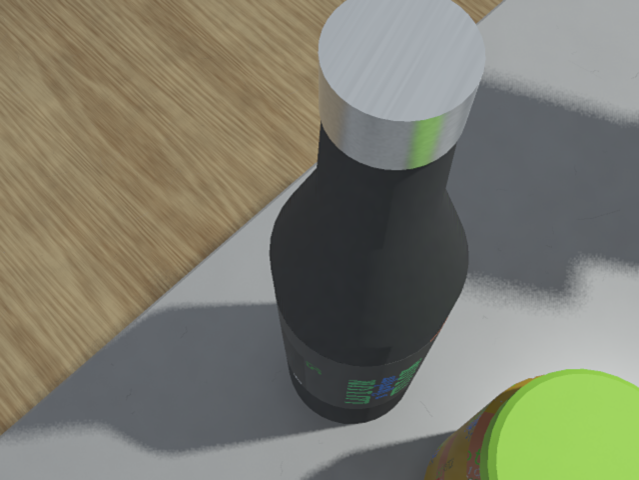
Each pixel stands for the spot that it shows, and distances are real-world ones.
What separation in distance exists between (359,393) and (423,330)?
69 millimetres

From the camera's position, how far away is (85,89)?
1134mm

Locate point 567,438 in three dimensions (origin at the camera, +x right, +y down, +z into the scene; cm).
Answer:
(7.1, 5.6, 20.1)

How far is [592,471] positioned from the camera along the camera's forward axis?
197mm

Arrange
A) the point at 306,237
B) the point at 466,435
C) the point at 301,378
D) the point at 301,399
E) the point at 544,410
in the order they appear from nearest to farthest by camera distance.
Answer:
the point at 306,237
the point at 544,410
the point at 466,435
the point at 301,378
the point at 301,399

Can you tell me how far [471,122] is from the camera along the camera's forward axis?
0.392 m

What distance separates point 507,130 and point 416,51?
0.278 meters

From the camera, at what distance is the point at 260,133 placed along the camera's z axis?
3.613 ft

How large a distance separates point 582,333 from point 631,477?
0.154m

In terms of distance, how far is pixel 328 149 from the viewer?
14.5 centimetres

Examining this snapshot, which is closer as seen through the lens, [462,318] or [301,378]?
[301,378]

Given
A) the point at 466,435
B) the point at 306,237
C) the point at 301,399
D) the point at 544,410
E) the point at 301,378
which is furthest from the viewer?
the point at 301,399

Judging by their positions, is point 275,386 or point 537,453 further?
point 275,386

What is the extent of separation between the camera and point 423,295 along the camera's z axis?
189 mm

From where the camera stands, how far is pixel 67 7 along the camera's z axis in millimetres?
1201

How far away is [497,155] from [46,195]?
84.5 centimetres

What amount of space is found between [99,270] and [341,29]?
37.09 inches

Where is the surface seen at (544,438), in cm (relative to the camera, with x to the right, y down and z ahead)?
(6.4, 5.6, 20.1)

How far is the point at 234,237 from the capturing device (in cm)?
36.4

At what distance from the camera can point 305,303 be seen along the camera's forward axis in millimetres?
197

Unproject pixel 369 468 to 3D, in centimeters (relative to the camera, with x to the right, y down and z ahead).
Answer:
(2.3, 10.3, 31.9)
